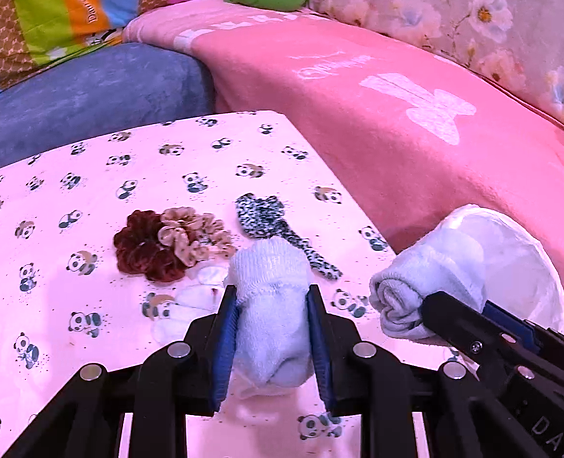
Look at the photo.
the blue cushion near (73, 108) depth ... 18.4 in.
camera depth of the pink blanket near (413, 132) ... 16.8 in.
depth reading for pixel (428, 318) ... 4.7 in.
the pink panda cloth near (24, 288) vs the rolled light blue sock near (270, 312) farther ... The pink panda cloth.
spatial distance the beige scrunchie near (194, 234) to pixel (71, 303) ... 5.6 in.
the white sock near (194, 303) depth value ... 9.6 in.
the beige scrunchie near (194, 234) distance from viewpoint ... 10.6 in.
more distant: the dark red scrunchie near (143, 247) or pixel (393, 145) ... Pixel (393, 145).
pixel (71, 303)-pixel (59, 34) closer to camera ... Pixel (71, 303).
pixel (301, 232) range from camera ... 12.5 in.
